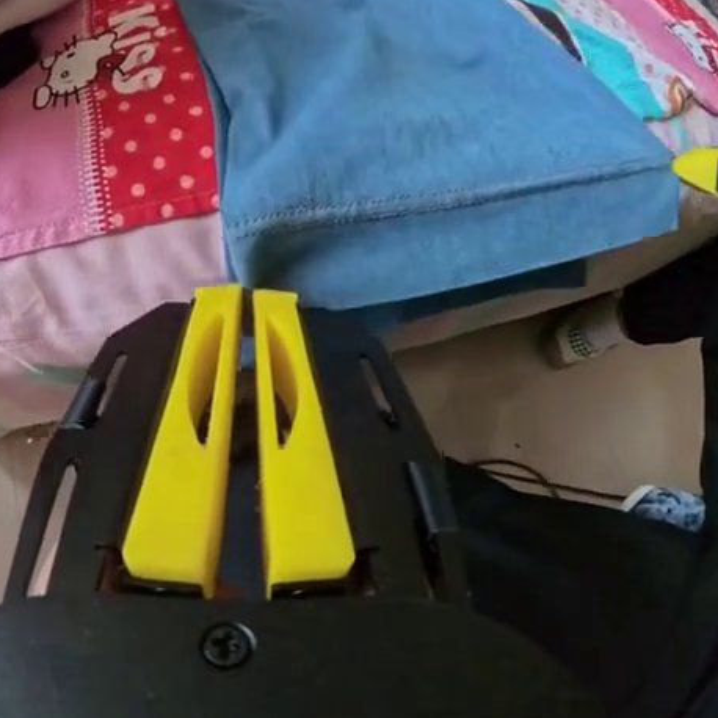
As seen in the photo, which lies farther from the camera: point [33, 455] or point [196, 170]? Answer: point [33, 455]
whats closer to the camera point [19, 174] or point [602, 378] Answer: point [19, 174]
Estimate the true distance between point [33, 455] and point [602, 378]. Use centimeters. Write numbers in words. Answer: one hundred fifty centimetres
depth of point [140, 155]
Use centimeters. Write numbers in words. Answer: twenty-six centimetres
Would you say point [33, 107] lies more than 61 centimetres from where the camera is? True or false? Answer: false
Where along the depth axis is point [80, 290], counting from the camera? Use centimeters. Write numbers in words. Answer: twenty-five centimetres
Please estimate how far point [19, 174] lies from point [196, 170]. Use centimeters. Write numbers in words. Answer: fourteen centimetres
